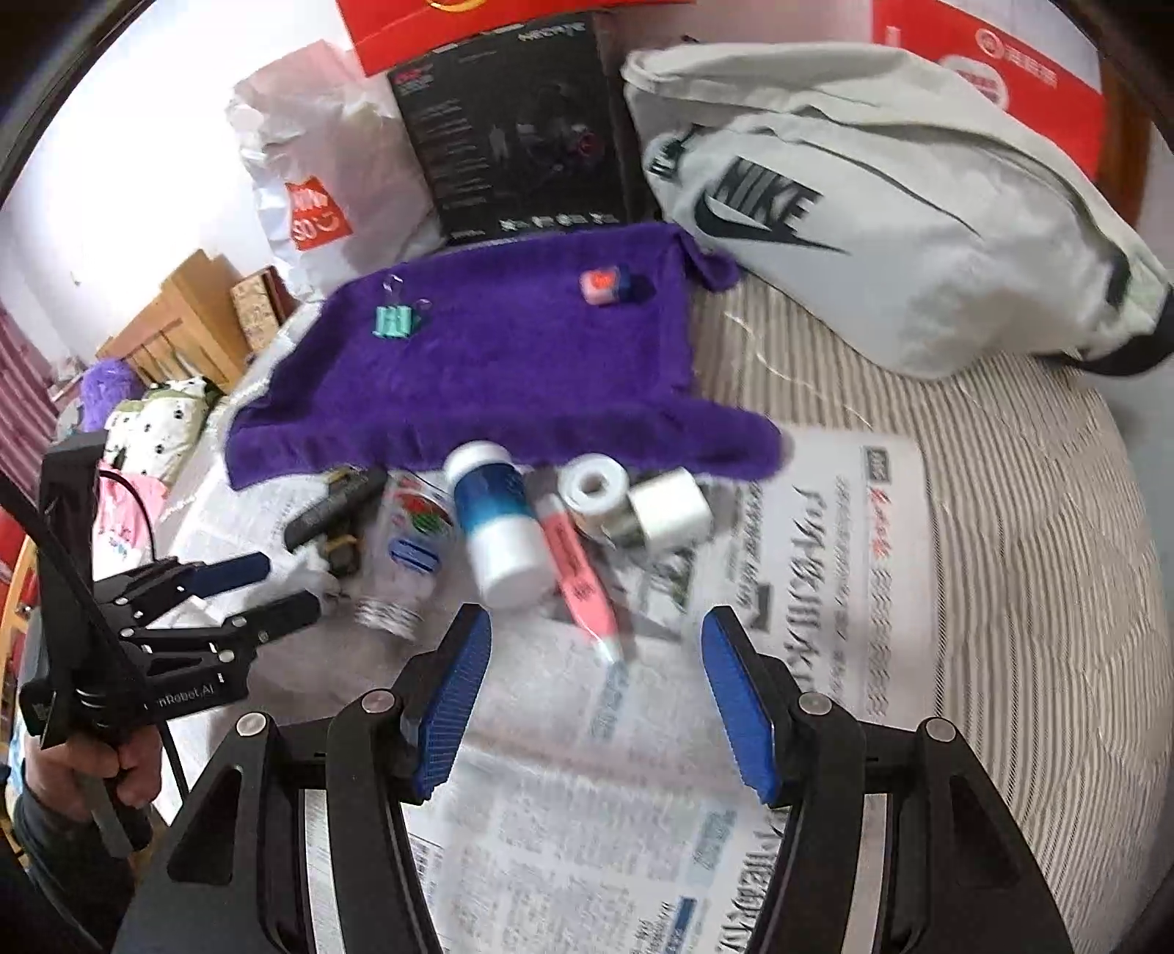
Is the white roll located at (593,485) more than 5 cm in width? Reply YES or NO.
NO

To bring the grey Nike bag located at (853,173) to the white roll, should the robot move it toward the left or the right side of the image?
left

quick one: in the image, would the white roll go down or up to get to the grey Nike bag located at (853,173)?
up

